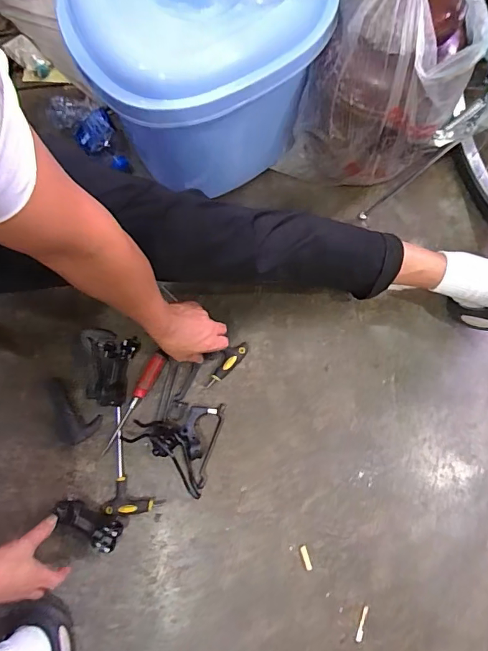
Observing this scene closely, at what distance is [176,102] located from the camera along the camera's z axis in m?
0.547

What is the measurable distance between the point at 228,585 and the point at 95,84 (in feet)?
2.483

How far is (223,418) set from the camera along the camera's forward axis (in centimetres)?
74.2

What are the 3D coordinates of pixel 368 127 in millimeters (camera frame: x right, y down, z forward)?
(196, -311, 680)

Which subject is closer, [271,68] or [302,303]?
[271,68]

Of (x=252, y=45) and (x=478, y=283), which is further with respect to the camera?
(x=478, y=283)

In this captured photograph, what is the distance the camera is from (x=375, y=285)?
0.717m

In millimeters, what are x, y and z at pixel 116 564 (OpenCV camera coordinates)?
(-210, 391, 709)

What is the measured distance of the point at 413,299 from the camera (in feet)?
2.613

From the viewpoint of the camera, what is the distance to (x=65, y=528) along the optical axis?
28.00 inches

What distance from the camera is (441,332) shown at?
30.84 inches

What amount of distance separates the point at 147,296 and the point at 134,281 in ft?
0.137

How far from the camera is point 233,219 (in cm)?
59.0

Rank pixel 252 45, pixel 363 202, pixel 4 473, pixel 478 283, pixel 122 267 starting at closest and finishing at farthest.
pixel 122 267 → pixel 252 45 → pixel 478 283 → pixel 4 473 → pixel 363 202

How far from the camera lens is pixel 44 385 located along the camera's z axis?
776 millimetres

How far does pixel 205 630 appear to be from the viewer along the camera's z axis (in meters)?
0.672

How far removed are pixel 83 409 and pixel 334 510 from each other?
0.461m

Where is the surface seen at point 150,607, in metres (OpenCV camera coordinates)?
(-0.149, 0.447, 0.687)

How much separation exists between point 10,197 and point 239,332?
52.4 centimetres

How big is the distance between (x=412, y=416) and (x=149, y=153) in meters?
0.629

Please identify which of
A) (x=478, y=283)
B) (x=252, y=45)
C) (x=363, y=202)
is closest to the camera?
(x=252, y=45)

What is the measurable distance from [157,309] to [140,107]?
0.838 ft

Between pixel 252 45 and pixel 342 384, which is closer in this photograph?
pixel 252 45
